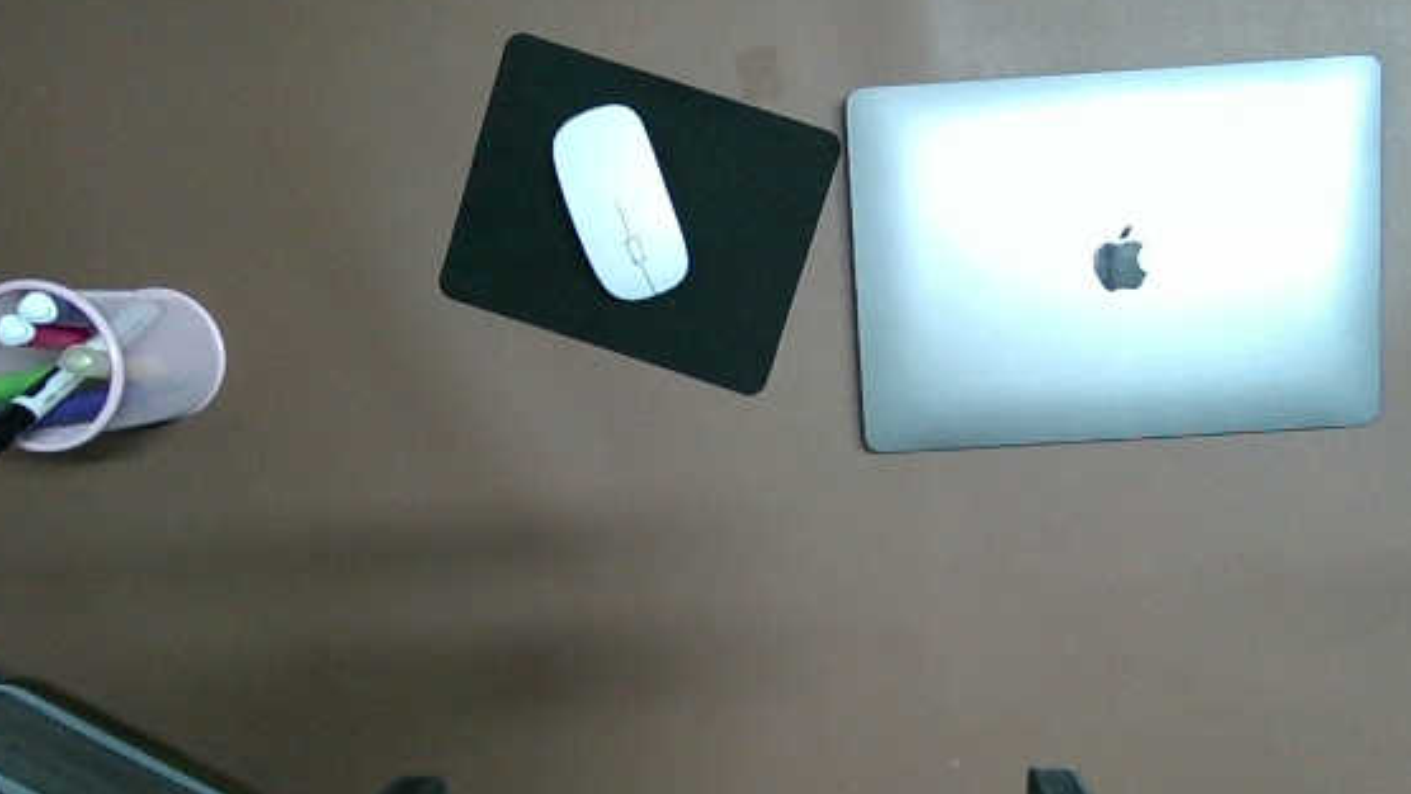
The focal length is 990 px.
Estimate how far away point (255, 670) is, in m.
0.631
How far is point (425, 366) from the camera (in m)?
0.603
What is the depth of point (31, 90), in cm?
59.2
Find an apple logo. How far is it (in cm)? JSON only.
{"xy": [1115, 257], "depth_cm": 57.0}
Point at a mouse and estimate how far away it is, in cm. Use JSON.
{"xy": [607, 168], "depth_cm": 56.2}
